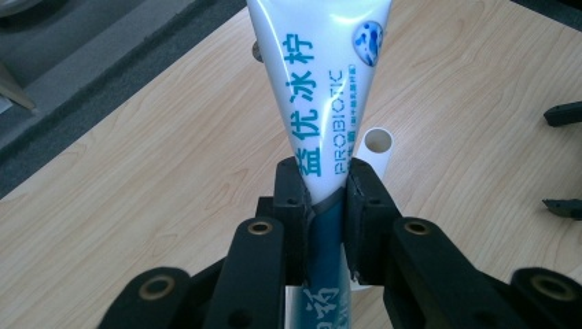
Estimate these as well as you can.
Between the surface at (522, 185) and the surface at (494, 177), what's the distance?
1.0 inches
Report the depth value at the surface at (522, 185).
A: 15.9 inches
B: 8.0 inches
C: 22.6 inches
D: 11.3 inches
D
From this vantage point, how far off is the surface at (540, 189)?
A: 19.3 inches
B: 11.1 inches
B
